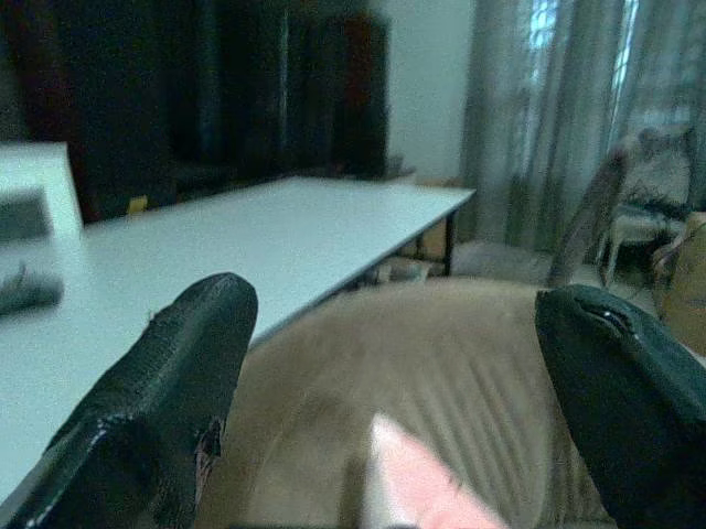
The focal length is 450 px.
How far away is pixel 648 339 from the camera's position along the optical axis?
0.07 m

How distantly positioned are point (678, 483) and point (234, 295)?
7.8cm

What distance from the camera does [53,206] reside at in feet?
3.30

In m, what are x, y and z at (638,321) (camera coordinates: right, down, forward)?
(0.046, 0.009, 0.073)

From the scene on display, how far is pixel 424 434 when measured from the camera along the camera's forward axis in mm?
510

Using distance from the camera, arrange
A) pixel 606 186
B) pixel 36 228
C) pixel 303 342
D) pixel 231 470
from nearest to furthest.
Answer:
1. pixel 231 470
2. pixel 303 342
3. pixel 36 228
4. pixel 606 186

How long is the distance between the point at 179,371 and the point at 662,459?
71 mm

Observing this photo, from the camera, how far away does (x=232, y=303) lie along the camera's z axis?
0.09 m

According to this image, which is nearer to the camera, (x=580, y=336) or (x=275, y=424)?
(x=580, y=336)

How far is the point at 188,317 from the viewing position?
0.07 meters

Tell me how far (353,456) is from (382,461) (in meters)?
0.09

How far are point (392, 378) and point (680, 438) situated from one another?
470 millimetres

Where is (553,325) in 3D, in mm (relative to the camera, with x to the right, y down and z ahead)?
(39, 12, 89)

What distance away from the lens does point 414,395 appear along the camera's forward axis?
0.53 metres

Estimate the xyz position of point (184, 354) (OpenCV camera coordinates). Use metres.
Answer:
(-0.026, 0.014, 0.068)

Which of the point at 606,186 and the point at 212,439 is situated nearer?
the point at 212,439

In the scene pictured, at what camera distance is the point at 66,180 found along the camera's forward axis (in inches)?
40.62

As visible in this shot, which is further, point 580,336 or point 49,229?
point 49,229

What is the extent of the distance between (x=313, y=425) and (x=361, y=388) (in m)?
0.08

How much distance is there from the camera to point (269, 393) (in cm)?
44.3

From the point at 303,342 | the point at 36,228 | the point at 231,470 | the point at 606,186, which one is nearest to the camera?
the point at 231,470

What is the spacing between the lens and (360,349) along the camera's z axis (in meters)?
0.53

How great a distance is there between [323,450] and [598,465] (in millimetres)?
368
